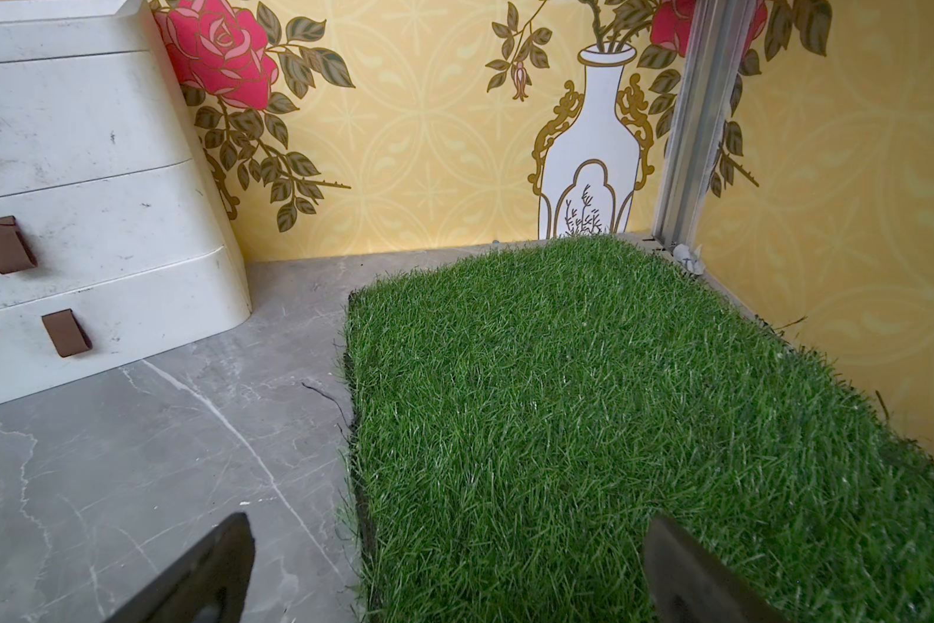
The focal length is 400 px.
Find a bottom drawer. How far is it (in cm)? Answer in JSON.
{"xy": [164, 318], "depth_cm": 38.5}
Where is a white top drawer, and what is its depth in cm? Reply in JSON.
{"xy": [66, 120], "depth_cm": 29.8}
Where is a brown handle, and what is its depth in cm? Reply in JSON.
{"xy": [3, 240], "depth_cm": 30.2}
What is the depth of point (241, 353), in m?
0.386
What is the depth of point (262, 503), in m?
0.256
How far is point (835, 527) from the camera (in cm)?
20.2
